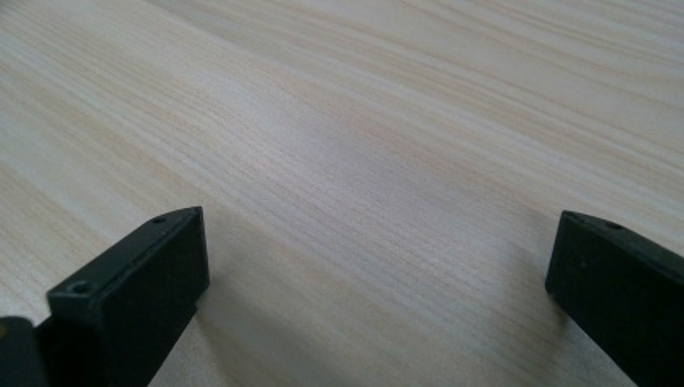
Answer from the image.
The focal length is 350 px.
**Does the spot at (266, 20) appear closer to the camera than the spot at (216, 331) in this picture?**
No

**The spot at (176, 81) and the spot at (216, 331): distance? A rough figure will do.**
92mm

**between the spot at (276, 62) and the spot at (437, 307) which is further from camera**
The spot at (276, 62)

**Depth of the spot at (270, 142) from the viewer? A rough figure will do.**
118mm

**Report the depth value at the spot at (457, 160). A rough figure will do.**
115mm

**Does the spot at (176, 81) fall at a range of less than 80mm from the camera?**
No

